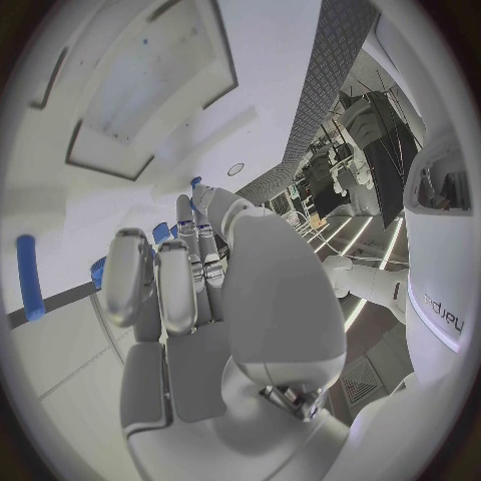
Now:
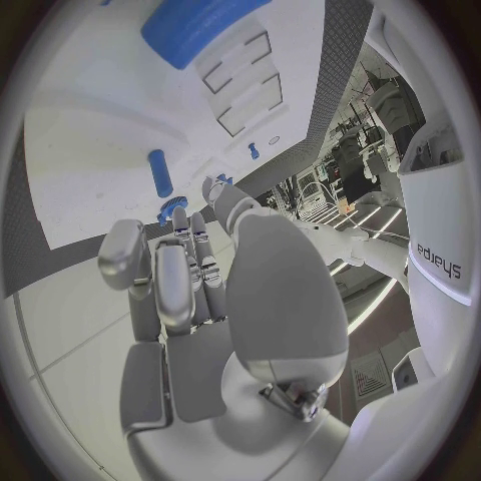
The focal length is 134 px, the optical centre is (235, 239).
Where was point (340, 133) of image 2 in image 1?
[310, 153]
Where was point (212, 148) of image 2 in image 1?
[125, 198]
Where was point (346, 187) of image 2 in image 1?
[317, 203]
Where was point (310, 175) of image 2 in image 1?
[282, 195]
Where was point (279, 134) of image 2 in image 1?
[243, 161]
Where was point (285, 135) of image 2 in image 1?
[252, 160]
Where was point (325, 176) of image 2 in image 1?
[296, 194]
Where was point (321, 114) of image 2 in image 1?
[303, 129]
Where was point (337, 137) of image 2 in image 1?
[307, 157]
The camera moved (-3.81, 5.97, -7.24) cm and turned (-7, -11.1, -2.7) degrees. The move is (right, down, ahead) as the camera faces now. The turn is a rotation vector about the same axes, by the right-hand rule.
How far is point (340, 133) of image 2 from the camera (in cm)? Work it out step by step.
Same point in image 1: (310, 153)
Lens distortion: too large to triangulate
Depth ~ 162.7 cm
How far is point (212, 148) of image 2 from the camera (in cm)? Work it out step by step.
Same point in image 1: (125, 198)
Lens distortion: too large to triangulate
Depth ~ 16.9 cm
